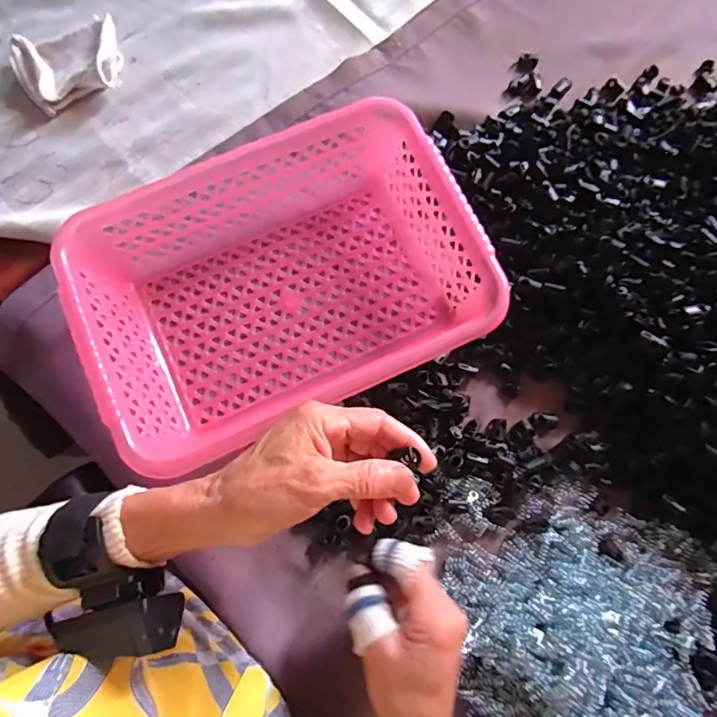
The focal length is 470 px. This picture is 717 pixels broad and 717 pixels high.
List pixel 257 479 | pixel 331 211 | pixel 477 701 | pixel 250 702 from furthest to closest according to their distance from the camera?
1. pixel 331 211
2. pixel 477 701
3. pixel 250 702
4. pixel 257 479

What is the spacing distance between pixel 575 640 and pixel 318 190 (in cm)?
42.5

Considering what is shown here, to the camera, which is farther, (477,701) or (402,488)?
(477,701)

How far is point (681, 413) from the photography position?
1.217ft

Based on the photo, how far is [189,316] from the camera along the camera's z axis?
1.406 ft

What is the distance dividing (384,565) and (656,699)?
0.24 metres

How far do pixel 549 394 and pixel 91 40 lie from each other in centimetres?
56.5

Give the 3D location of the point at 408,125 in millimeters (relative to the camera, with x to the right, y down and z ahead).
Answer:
(41, -193, 391)

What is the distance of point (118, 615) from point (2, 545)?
2.99 inches

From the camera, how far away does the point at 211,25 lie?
505 mm

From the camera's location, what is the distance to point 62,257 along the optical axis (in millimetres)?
358

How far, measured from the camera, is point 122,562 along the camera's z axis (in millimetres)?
262

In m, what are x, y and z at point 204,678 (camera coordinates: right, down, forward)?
(-0.106, 0.220, 0.325)

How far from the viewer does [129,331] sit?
39.6cm

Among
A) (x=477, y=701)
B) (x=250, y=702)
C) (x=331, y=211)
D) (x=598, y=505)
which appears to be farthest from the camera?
(x=331, y=211)

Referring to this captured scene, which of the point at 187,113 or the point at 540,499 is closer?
the point at 540,499

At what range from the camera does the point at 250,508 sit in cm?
24.4

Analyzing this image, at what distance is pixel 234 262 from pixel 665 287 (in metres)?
0.37

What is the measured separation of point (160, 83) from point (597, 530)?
23.22 inches

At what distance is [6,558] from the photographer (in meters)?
0.26

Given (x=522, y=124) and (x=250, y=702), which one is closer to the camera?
(x=250, y=702)

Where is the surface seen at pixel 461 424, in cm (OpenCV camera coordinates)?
(9.0, 5.8, 41.1)

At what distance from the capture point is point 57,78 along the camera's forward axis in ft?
1.52
